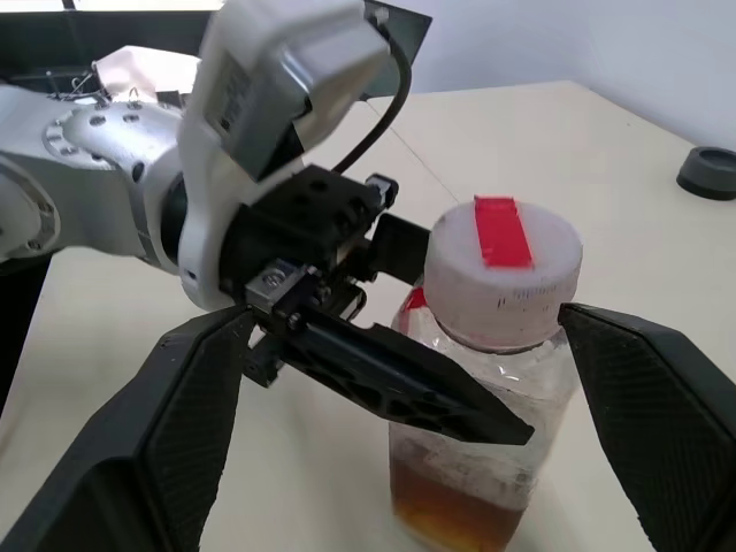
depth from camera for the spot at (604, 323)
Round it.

about 9 centimeters

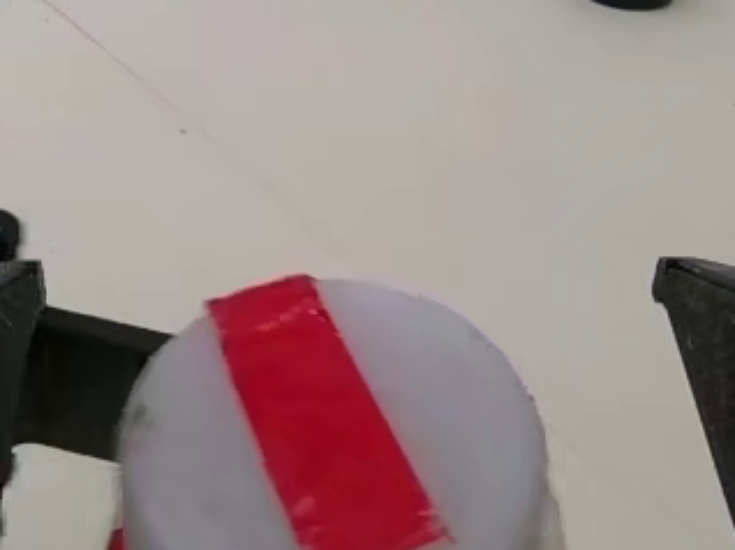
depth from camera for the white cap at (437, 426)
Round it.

about 8 centimeters

